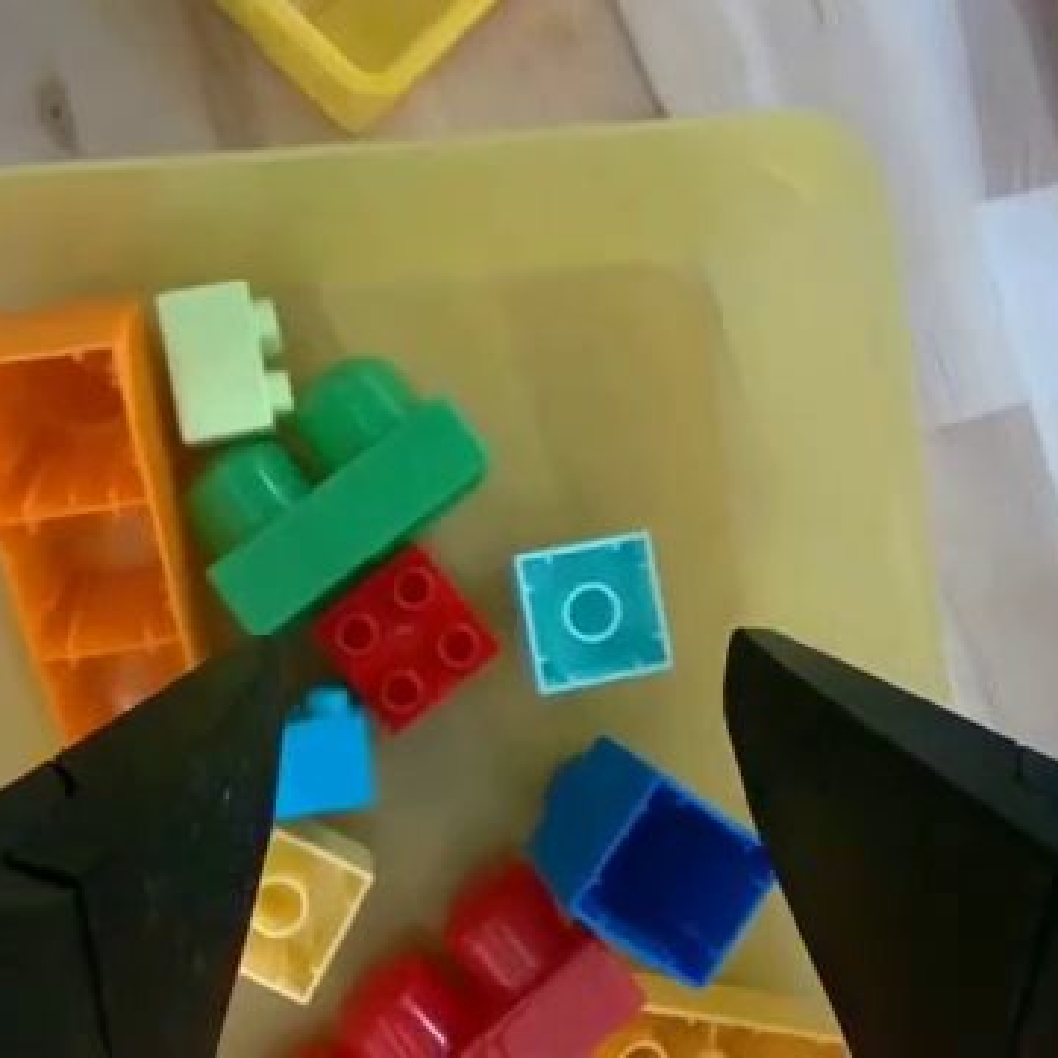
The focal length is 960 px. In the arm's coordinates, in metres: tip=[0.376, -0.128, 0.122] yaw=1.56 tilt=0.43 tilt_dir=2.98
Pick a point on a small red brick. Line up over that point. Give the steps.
Small red brick: pixel (404, 630)
Going straight down, the gripper lands at: (451, 643)
Offset right in the image ≈ -0.010 m
Offset up in the image ≈ 0.002 m
Image right, in the arm's axes = (cos(yaw), sin(yaw)) = (cos(1.56), sin(1.56)) = (0.011, 1.000)
Image up, in the arm's axes = (-sin(yaw), cos(yaw)) = (-1.000, 0.011)
Move = offset right × image right + offset up × image up = -0.010 × (0.011, 1.000) + 0.002 × (-1.000, 0.011) = (-0.002, -0.010) m
New position = tip + move = (0.376, -0.128) + (-0.002, -0.010) = (0.374, -0.138) m
Distance to move = √((-0.002)² + (-0.010)²) = 0.010 m
Already lined up (within 0.02 m)? 0.010 < 0.02, so yes
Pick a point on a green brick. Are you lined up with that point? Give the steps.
Green brick: pixel (345, 506)
Going straight down, the gripper lands at: (451, 643)
Offset right in the image ≈ -0.023 m
Offset up in the image ≈ 0.029 m
Image right, in the arm's axes = (cos(yaw), sin(yaw)) = (cos(1.56), sin(1.56)) = (0.011, 1.000)
Image up, in the arm's axes = (-sin(yaw), cos(yaw)) = (-1.000, 0.011)
Move = offset right × image right + offset up × image up = -0.023 × (0.011, 1.000) + 0.029 × (-1.000, 0.011) = (-0.029, -0.023) m
New position = tip + move = (0.376, -0.128) + (-0.029, -0.023) = (0.347, -0.151) m
Distance to move = √((-0.029)² + (-0.023)²) = 0.037 m
Lined up (within 0.02 m)? 0.037 ≥ 0.02, so no
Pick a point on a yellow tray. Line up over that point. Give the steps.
Yellow tray: pixel (830, 177)
Going straight down, the gripper lands at: (451, 643)
Offset right in the image ≈ 0.075 m
Offset up in the image ≈ 0.096 m
Image right, in the arm's axes = (cos(yaw), sin(yaw)) = (cos(1.56), sin(1.56)) = (0.011, 1.000)
Image up, in the arm's axes = (-sin(yaw), cos(yaw)) = (-1.000, 0.011)
Move = offset right × image right + offset up × image up = 0.075 × (0.011, 1.000) + 0.096 × (-1.000, 0.011) = (-0.095, 0.076) m
New position = tip + move = (0.376, -0.128) + (-0.095, 0.076) = (0.281, -0.052) m
Distance to move = √((-0.095)² + 0.076²) = 0.122 m
Already lined up (within 0.02 m)? 0.122 ≥ 0.02, so no
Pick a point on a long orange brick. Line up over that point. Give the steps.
Long orange brick: pixel (51, 504)
Going straight down, the gripper lands at: (451, 643)
Offset right in the image ≈ -0.079 m
Offset up in the image ≈ 0.027 m
Image right, in the arm's axes = (cos(yaw), sin(yaw)) = (cos(1.56), sin(1.56)) = (0.011, 1.000)
Image up, in the arm's axes = (-sin(yaw), cos(yaw)) = (-1.000, 0.011)
Move = offset right × image right + offset up × image up = -0.079 × (0.011, 1.000) + 0.027 × (-1.000, 0.011) = (-0.028, -0.079) m
New position = tip + move = (0.376, -0.128) + (-0.028, -0.079) = (0.348, -0.207) m
Distance to move = √((-0.028)² + (-0.079)²) = 0.084 m
Already lined up (within 0.02 m)? 0.084 ≥ 0.02, so no
